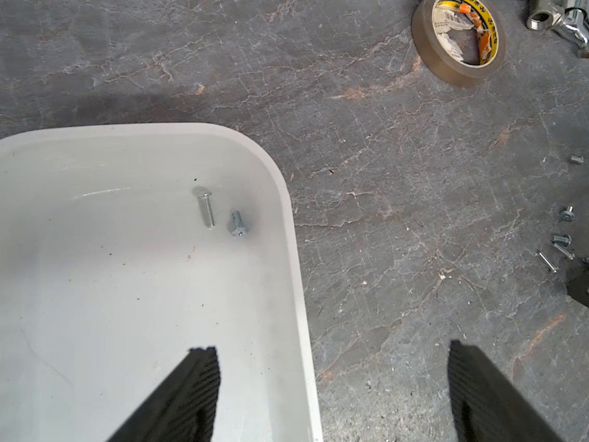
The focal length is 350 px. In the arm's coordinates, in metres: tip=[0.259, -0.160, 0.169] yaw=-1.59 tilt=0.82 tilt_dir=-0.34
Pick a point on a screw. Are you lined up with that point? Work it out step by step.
Screw: at (239, 230)
Spot straight below the gripper: (254, 321)
Gap right in the picture ≈ -0.015 m
Gap up in the picture ≈ 0.057 m
Picture right, in the arm's axes = (cos(yaw), sin(yaw)) = (cos(-1.59), sin(-1.59)) = (-0.019, -1.000)
Picture up, in the arm's axes = (-sin(yaw), cos(yaw)) = (1.000, -0.019)
Move = gap right * picture right + gap up * picture up = -0.015 * (-0.019, -1.000) + 0.057 * (1.000, -0.019) = (0.057, 0.014) m
New position = tip + move = (0.259, -0.160) + (0.057, 0.014) = (0.316, -0.146) m
Distance to move = sqrt(0.057^2 + 0.014^2) = 0.059 m
Lined up (within 0.02 m)? 0.059 >= 0.02, so no
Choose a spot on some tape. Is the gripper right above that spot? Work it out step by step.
Tape: at (453, 8)
Spot straight below the gripper: (254, 321)
Gap right in the picture ≈ 0.182 m
Gap up in the picture ≈ 0.276 m
Picture right, in the arm's axes = (cos(yaw), sin(yaw)) = (cos(-1.59), sin(-1.59)) = (-0.019, -1.000)
Picture up, in the arm's axes = (-sin(yaw), cos(yaw)) = (1.000, -0.019)
Move = gap right * picture right + gap up * picture up = 0.182 * (-0.019, -1.000) + 0.276 * (1.000, -0.019) = (0.273, -0.187) m
New position = tip + move = (0.259, -0.160) + (0.273, -0.187) = (0.532, -0.347) m
Distance to move = sqrt(0.273^2 + (-0.187)^2) = 0.331 m
Lined up (within 0.02 m)? 0.331 >= 0.02, so no
